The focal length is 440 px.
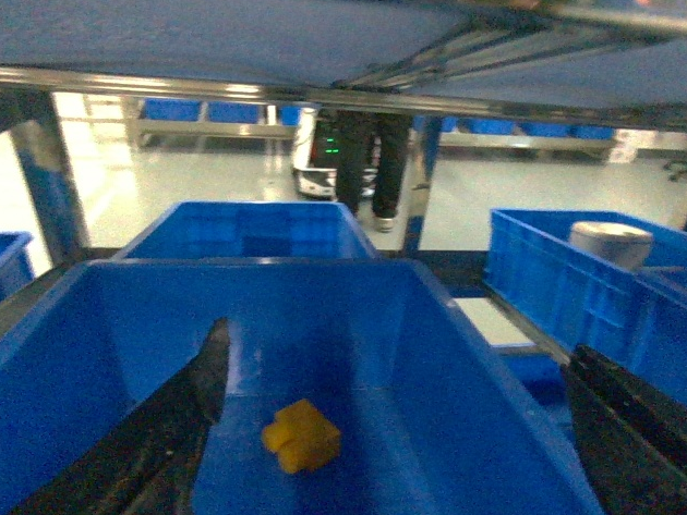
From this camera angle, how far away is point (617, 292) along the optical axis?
0.574 m

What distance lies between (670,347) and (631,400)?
0.539 meters

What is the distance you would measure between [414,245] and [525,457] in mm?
679

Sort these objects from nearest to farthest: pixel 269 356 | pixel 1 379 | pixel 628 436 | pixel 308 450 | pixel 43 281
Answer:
pixel 628 436 → pixel 1 379 → pixel 308 450 → pixel 269 356 → pixel 43 281

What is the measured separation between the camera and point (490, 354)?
332 mm

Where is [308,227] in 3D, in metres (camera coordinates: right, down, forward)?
(-0.072, -0.062, 0.902)

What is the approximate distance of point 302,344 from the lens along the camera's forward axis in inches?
19.78

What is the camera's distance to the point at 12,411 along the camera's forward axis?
0.296 metres

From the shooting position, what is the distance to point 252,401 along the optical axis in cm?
50.3

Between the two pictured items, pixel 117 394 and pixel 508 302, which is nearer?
pixel 117 394

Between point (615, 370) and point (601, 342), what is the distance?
619 mm

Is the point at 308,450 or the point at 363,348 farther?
the point at 363,348

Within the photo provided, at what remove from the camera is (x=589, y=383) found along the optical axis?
0.291ft

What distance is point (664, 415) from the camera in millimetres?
70

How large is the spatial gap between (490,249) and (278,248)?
0.459 m

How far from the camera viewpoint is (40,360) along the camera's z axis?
335 millimetres

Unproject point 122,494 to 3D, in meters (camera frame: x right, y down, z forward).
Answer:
(-0.031, 0.034, 0.062)

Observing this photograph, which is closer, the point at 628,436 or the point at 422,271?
the point at 628,436

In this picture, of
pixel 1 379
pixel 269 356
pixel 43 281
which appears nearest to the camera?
pixel 1 379

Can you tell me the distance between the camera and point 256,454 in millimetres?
435

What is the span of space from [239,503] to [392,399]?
0.673 feet

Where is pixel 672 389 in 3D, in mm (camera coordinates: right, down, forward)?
(387, 156, 498)
